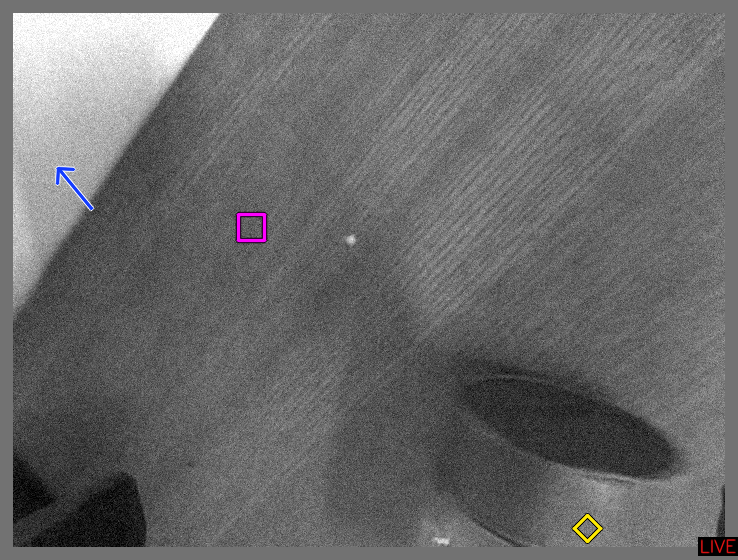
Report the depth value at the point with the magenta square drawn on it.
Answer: It's roughly 0.237 m from the lens.
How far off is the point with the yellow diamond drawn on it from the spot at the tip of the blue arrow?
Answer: Roughly 0.233 m.
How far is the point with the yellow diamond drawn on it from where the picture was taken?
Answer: It's roughly 0.149 m from the lens.
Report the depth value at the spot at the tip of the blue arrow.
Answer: About 0.246 m.
